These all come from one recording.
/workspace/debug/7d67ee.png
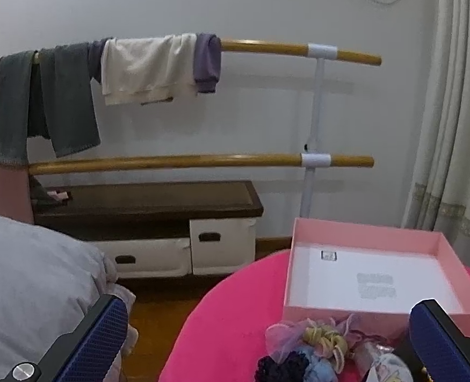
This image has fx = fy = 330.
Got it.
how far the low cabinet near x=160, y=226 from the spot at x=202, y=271 About 0.34 m.
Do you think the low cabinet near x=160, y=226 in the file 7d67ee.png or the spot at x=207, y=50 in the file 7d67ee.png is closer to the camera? Looks like the spot at x=207, y=50 in the file 7d67ee.png.
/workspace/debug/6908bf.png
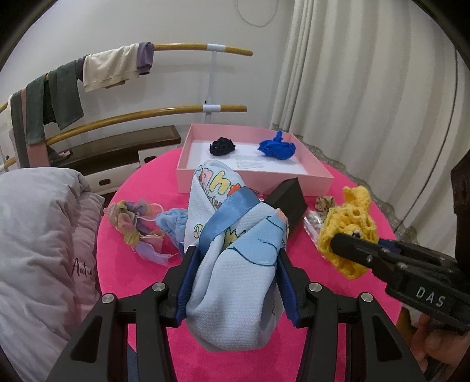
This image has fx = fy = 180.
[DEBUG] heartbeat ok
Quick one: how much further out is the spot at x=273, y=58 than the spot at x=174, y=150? Looks like 0.96 m.
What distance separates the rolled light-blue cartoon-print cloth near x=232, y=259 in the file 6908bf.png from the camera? Approximately 0.09 m.
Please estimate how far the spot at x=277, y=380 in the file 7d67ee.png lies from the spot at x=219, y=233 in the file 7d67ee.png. It comes to 1.45 m.
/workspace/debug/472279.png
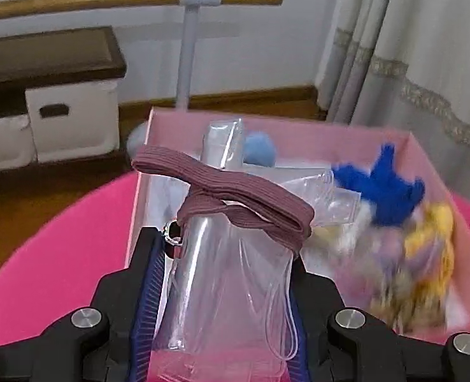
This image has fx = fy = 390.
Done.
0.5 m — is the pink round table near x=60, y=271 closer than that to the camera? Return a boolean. true
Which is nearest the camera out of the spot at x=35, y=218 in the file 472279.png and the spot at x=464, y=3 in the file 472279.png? The nearer one is the spot at x=464, y=3 in the file 472279.png.
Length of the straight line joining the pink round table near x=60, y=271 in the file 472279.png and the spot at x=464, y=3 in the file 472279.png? Straight line: 1.32 m.
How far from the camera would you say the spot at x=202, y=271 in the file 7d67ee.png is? I'd estimate 1.81 m.
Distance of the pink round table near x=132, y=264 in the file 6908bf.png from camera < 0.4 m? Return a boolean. true
